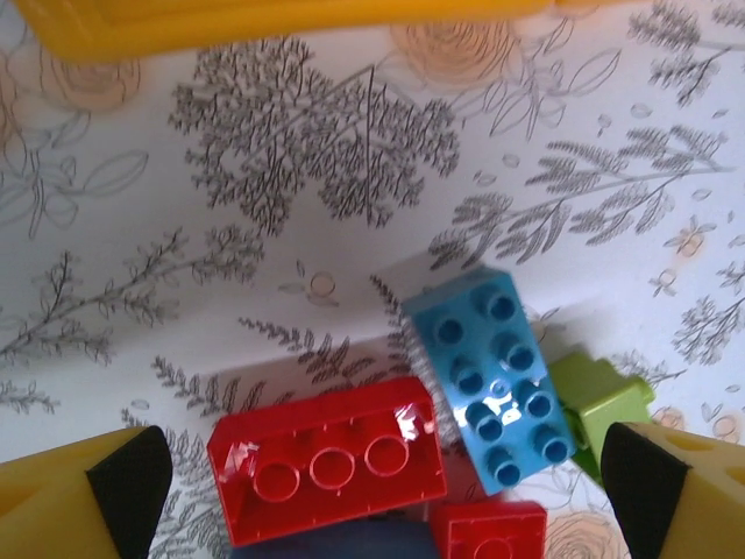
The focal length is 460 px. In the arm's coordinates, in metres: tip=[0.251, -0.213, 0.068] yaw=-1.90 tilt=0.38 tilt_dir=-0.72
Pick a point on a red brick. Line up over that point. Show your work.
Red brick: at (332, 459)
Where the gripper would land: (358, 368)
Offset right in the picture ≈ -0.010 m
Offset up in the picture ≈ -0.021 m
Picture right, in the arm's axes = (cos(yaw), sin(yaw)) = (cos(-1.90), sin(-1.90)) = (-0.323, -0.946)
Picture up, in the arm's axes = (-sin(yaw), cos(yaw)) = (0.946, -0.323)
Move = offset right * picture right + offset up * picture up = -0.010 * (-0.323, -0.946) + (-0.021) * (0.946, -0.323) = (-0.017, 0.016) m
New position = tip + move = (0.251, -0.213) + (-0.017, 0.016) = (0.234, -0.197) m
Distance to move = sqrt((-0.017)^2 + 0.016^2) = 0.023 m
Lined up to begin with (within 0.02 m)? 0.023 >= 0.02, so no
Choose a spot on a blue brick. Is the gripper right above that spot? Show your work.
Blue brick: at (496, 379)
Where the gripper would land: (358, 368)
Offset right in the picture ≈ 0.040 m
Offset up in the picture ≈ 0.000 m
Picture right, in the arm's axes = (cos(yaw), sin(yaw)) = (cos(-1.90), sin(-1.90)) = (-0.323, -0.946)
Picture up, in the arm's axes = (-sin(yaw), cos(yaw)) = (0.946, -0.323)
Move = offset right * picture right + offset up * picture up = 0.040 * (-0.323, -0.946) + 0.000 * (0.946, -0.323) = (-0.013, -0.038) m
New position = tip + move = (0.251, -0.213) + (-0.013, -0.038) = (0.238, -0.251) m
Distance to move = sqrt((-0.013)^2 + (-0.038)^2) = 0.040 m
Lined up (within 0.02 m)? 0.040 >= 0.02, so no
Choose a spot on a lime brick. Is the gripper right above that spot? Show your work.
Lime brick: at (601, 402)
Where the gripper would land: (358, 368)
Offset right in the picture ≈ 0.066 m
Offset up in the picture ≈ -0.005 m
Picture right, in the arm's axes = (cos(yaw), sin(yaw)) = (cos(-1.90), sin(-1.90)) = (-0.323, -0.946)
Picture up, in the arm's axes = (-sin(yaw), cos(yaw)) = (0.946, -0.323)
Move = offset right * picture right + offset up * picture up = 0.066 * (-0.323, -0.946) + (-0.005) * (0.946, -0.323) = (-0.026, -0.061) m
New position = tip + move = (0.251, -0.213) + (-0.026, -0.061) = (0.225, -0.274) m
Distance to move = sqrt((-0.026)^2 + (-0.061)^2) = 0.066 m
Lined up (within 0.02 m)? 0.066 >= 0.02, so no
